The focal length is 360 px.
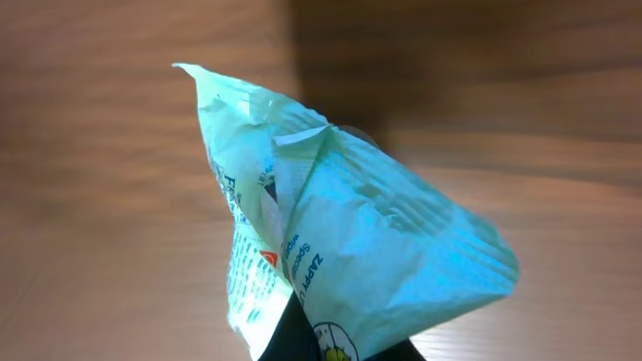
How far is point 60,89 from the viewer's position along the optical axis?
0.160m

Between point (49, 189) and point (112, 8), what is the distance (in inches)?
3.52

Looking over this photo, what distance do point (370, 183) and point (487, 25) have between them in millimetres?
88

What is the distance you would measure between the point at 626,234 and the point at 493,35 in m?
0.091

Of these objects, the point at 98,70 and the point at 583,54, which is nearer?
the point at 583,54

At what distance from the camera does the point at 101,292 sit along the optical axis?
0.181 metres

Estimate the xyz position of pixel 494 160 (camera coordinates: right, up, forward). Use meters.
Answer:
(0.067, 0.008, 0.137)

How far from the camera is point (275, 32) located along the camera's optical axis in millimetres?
140

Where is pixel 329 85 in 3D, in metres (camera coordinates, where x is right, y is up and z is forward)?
(0.003, 0.037, 0.141)

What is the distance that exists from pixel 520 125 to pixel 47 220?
0.704ft

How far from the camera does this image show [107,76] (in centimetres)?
15.5

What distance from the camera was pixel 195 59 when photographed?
14.7cm

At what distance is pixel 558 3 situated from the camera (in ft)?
0.400

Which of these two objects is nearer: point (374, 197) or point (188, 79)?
point (374, 197)

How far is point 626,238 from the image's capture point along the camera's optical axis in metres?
0.135

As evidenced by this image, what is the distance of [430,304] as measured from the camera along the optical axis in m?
0.067

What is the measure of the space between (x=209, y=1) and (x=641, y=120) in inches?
6.53

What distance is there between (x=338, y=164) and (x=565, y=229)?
11.0 centimetres

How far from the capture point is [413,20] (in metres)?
0.130

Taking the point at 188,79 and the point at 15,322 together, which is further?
the point at 15,322

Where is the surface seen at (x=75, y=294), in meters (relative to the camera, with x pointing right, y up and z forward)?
(-0.123, -0.057, 0.184)

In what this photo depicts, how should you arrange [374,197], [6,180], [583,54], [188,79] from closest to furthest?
[374,197] → [583,54] → [188,79] → [6,180]

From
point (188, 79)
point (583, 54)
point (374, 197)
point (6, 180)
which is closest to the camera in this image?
point (374, 197)
